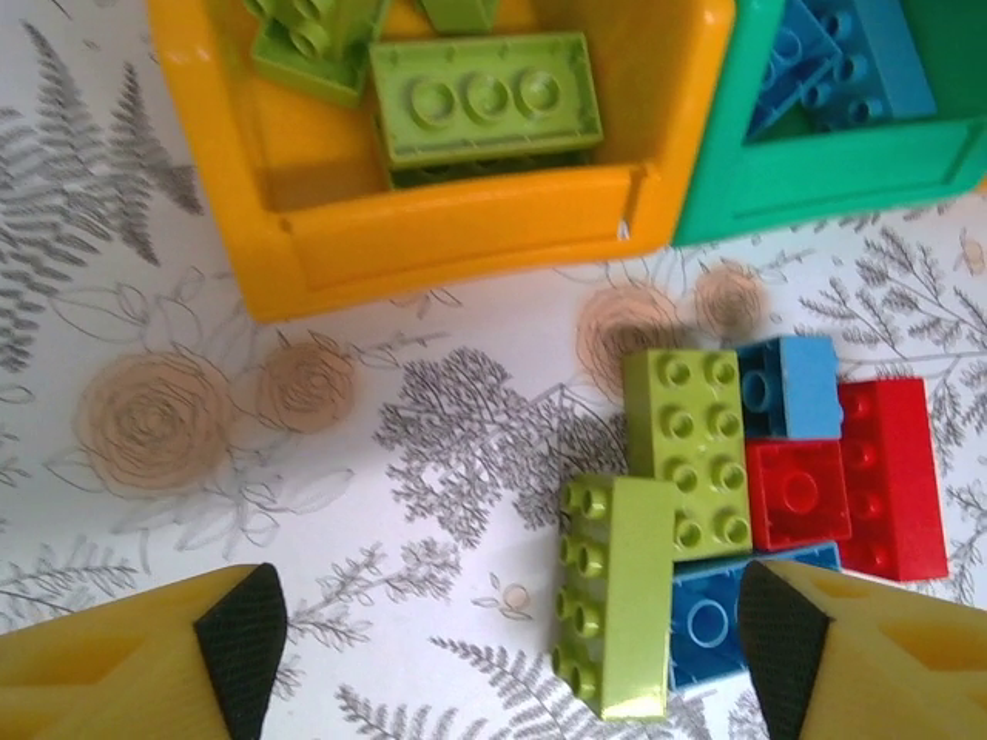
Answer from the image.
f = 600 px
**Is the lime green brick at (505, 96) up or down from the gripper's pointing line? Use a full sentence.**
In the end effector's frame, pointing straight at the lime green brick at (505, 96) requires the gripper to move up.

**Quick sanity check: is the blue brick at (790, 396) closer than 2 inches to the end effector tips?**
no

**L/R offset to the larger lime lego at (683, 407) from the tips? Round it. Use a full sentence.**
The left-right offset of the larger lime lego at (683, 407) with respect to the end effector is 2 inches to the right.

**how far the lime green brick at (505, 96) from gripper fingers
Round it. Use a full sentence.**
The lime green brick at (505, 96) is located 5 inches from the end effector's fingertips.

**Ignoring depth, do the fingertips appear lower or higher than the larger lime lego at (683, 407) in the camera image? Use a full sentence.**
The fingertips are lower in the camera image.

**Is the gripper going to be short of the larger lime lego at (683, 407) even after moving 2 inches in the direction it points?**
yes

